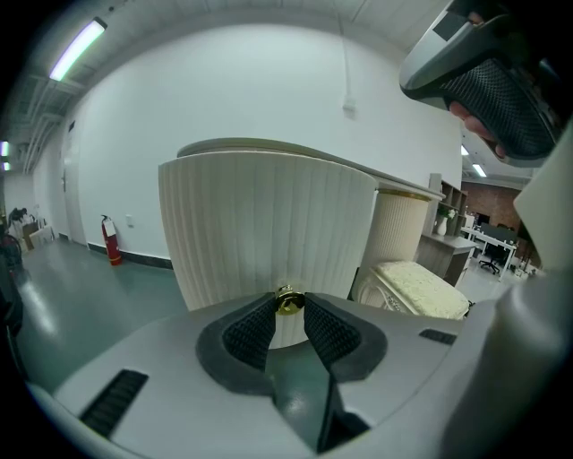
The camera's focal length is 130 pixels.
Which one is closer up, the spot at (389, 134) or the spot at (348, 164)? Use a full sentence. Looking at the spot at (389, 134) and the spot at (348, 164), what sits nearer the lens is the spot at (348, 164).
Quick check: how far is the spot at (290, 142) from the spot at (299, 103), in m? Use a full sentence. A string stretched from the spot at (290, 142) to the spot at (299, 103) would measure 0.286 m.
the spot at (367, 316) further than 0.03 m from cam yep
Does the spot at (398, 204) or the spot at (299, 103) sit farther from the camera? Use a full sentence. As for the spot at (398, 204) and the spot at (299, 103), the farther away is the spot at (299, 103).
Distance of the spot at (290, 142) from the lens, in m? Use a full sentence. The depth of the spot at (290, 142) is 0.765 m.
